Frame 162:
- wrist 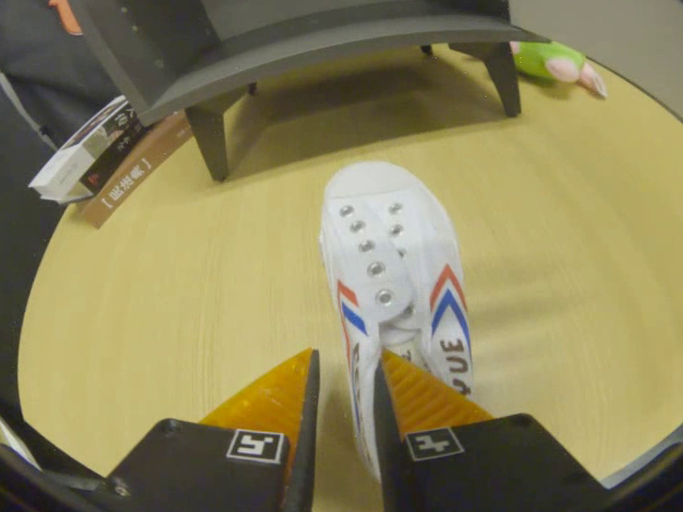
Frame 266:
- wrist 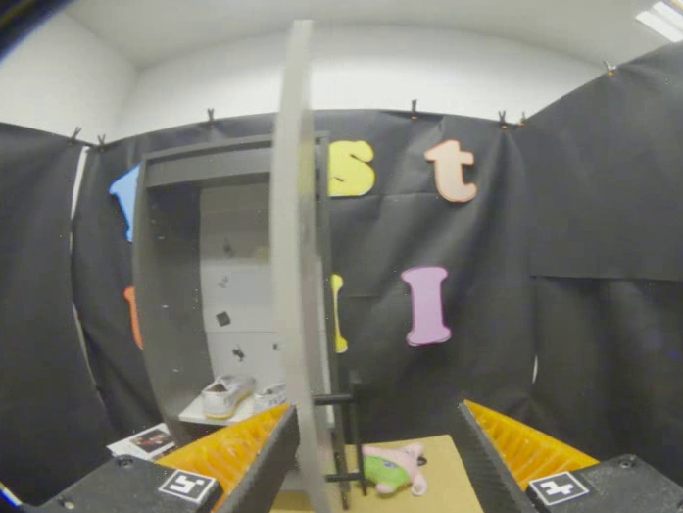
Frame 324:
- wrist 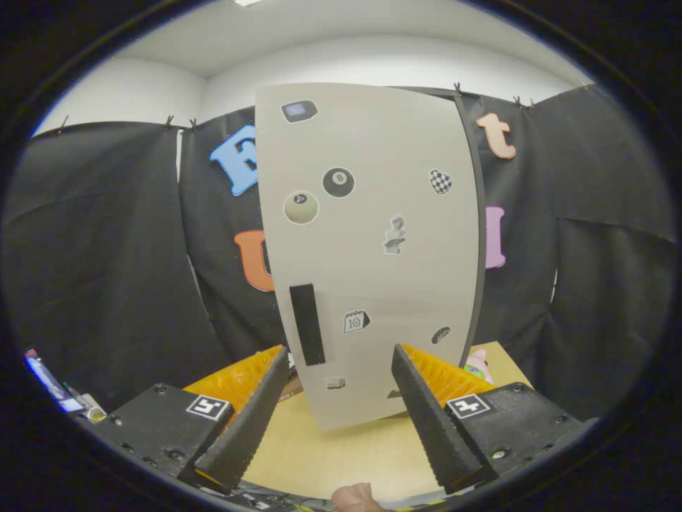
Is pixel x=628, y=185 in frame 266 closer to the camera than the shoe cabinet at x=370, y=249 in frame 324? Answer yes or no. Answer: No.
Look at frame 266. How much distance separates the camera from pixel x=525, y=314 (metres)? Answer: 0.946 m.
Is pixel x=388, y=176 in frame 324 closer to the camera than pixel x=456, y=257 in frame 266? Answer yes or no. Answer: Yes.
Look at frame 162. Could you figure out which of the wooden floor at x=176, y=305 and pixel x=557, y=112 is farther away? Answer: Pixel x=557, y=112.
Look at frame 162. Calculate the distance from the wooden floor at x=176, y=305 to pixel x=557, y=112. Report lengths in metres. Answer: 0.524 m.
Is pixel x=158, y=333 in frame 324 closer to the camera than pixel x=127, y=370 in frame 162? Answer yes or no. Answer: No.
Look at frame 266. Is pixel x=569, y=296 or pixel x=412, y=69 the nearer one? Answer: Pixel x=569, y=296.
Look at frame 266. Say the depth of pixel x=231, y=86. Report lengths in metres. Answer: 1.434 m.
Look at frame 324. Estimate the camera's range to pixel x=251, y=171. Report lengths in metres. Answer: 0.848 m.
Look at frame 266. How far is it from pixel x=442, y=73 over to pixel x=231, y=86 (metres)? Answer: 1.129 m.
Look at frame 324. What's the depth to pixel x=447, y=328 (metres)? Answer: 0.383 m.
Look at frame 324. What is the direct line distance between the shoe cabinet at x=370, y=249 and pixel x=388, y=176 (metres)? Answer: 0.125 m.
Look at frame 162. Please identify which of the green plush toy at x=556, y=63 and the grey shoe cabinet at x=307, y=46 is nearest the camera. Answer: The grey shoe cabinet.
